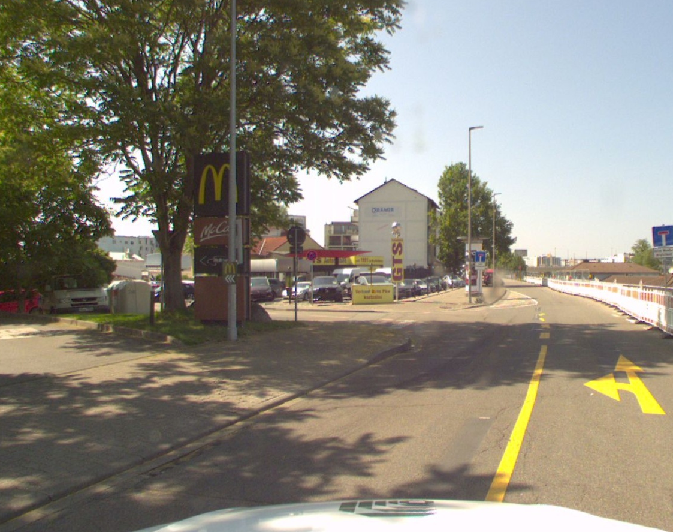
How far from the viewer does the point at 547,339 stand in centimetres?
1387

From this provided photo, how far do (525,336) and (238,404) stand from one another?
9.60 m

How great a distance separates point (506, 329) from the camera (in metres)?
16.9

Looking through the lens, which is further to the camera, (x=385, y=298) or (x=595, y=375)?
(x=385, y=298)

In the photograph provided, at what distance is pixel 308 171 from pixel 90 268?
9.71m

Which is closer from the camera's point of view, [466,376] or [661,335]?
[466,376]

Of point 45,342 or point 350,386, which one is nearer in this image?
point 350,386

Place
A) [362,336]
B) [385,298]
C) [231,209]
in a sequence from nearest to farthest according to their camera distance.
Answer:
[231,209]
[362,336]
[385,298]

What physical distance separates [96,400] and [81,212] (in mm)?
17543

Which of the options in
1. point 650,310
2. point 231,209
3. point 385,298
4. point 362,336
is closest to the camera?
point 231,209

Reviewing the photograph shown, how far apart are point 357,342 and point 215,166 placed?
5.71m

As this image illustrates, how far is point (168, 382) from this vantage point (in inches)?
337

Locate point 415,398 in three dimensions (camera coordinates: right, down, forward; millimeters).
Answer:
(1087, 1764, 7736)

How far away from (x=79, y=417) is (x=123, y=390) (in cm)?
133

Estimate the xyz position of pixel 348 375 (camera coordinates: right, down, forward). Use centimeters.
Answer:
(24, 184, 988)

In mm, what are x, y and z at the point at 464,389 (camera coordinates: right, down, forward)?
(1848, 1746, 8150)

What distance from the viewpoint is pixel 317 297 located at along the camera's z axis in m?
35.5

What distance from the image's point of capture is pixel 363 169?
17725 mm

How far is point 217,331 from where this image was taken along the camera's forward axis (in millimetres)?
13574

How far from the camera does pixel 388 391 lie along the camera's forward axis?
8259 mm

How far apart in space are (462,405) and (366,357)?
14.0 feet

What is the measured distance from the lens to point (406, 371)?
33.2ft

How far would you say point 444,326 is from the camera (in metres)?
18.3
